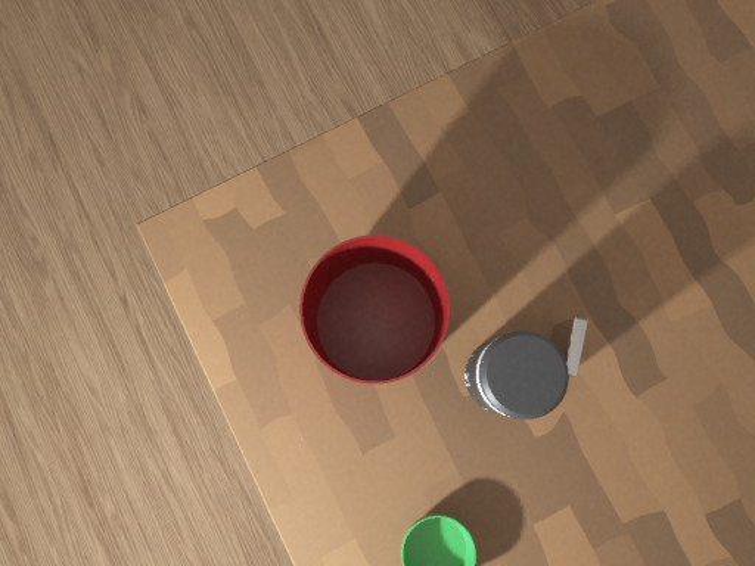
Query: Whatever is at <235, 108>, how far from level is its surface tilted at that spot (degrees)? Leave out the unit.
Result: 0
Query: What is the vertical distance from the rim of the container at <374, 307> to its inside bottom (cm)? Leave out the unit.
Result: 10.4
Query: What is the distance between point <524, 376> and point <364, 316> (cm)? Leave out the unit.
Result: 18.1
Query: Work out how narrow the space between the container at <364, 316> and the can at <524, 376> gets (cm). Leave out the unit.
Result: 3.7
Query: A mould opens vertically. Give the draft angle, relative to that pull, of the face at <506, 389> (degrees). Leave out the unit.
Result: 90
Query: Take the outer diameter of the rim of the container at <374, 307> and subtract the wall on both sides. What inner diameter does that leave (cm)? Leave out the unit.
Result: 12.3
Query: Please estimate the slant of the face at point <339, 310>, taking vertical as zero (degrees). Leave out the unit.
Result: 90
